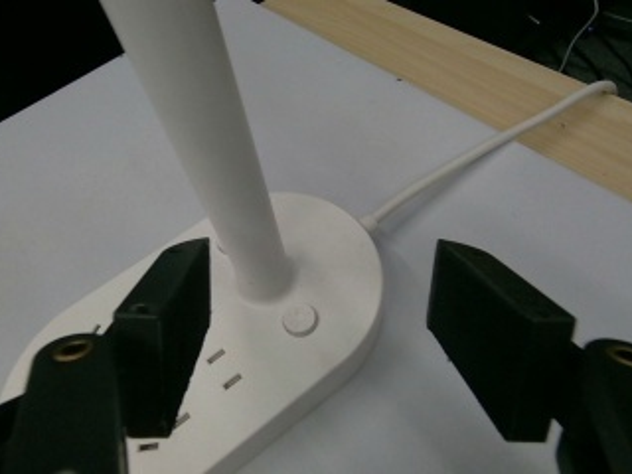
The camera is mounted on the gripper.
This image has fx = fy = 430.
Would you say the spot at column 269, row 119 sits under 470 mm away from the camera? Write 1 for yes and 0 for no.

1

Say the depth of the round button at column 299, row 320.

About 179 mm.

distance camera the spot at column 234, row 170

About 123 mm.

